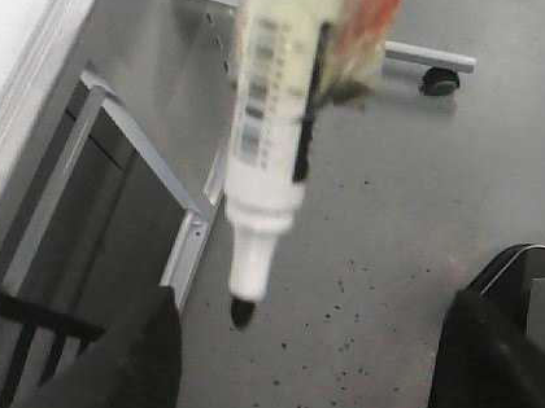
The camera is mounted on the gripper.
How far does the surface at x=314, y=163 sit from the surface at x=182, y=27?

Approx. 25.4 inches

Of the surface at x=79, y=260 and the surface at x=182, y=27, which is a longer way from the camera?

The surface at x=79, y=260

Does the camera see the surface at x=26, y=363 from a shorter distance than the surface at x=314, y=163?

Yes

How far from the camera would you say the surface at x=408, y=202 is?

Approx. 43.5 inches

Is the gap between the camera and the surface at x=462, y=36 smaller than 25 inches?

No

